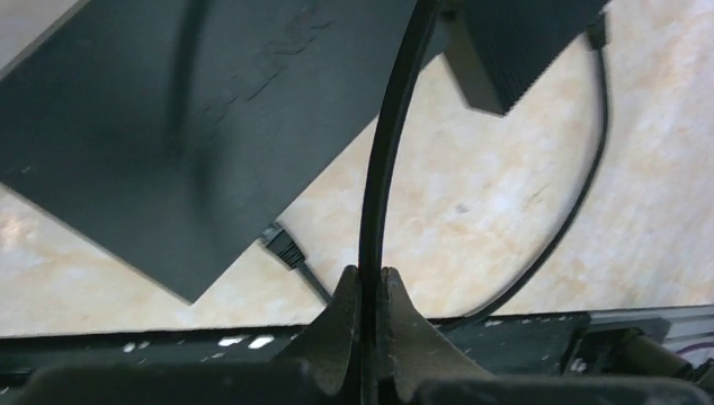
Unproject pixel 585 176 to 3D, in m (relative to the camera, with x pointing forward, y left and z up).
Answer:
(0.356, -0.170, 0.019)

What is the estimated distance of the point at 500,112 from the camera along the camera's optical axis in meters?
0.246

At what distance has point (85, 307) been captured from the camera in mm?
202

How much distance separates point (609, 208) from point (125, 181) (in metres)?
0.364

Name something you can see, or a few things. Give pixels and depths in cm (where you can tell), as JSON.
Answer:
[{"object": "small connector", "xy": [276, 238], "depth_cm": 21.8}, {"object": "switch", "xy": [169, 90], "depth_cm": 16.4}, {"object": "thin black cable", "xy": [382, 147]}]

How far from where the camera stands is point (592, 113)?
0.332m

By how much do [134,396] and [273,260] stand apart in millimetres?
211

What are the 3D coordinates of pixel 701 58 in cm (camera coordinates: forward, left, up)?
(37.9, -27.5, 11.5)

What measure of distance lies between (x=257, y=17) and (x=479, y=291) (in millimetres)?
245

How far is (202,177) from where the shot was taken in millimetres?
181

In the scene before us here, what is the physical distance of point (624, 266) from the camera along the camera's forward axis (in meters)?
0.447

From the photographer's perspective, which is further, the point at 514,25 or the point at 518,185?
the point at 518,185

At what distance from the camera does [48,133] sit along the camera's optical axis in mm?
151

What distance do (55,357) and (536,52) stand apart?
0.850 ft

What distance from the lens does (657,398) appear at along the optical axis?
1.24 inches

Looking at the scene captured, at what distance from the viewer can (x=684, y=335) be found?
0.606m

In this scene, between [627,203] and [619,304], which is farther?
[619,304]

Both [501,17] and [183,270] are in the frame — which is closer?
[183,270]
